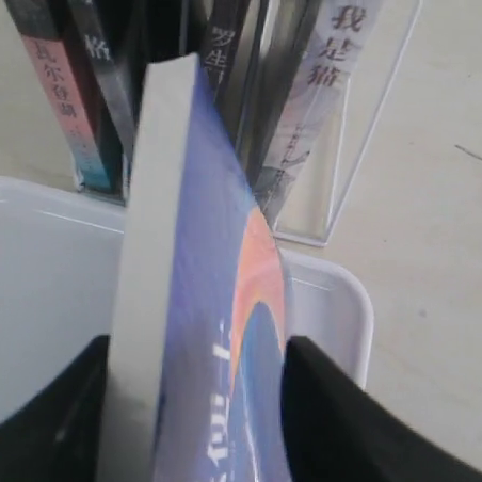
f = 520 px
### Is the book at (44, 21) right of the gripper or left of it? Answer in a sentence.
Compared with the jaws, the book at (44, 21) is off to the left.

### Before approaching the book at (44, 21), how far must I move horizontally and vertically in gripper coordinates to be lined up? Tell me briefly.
Shift 5.7 cm to the left and 7.7 cm up.

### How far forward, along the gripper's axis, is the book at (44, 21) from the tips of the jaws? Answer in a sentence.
Measured along the approach axis, the fingertips are short of the book at (44, 21) by 10.5 cm.

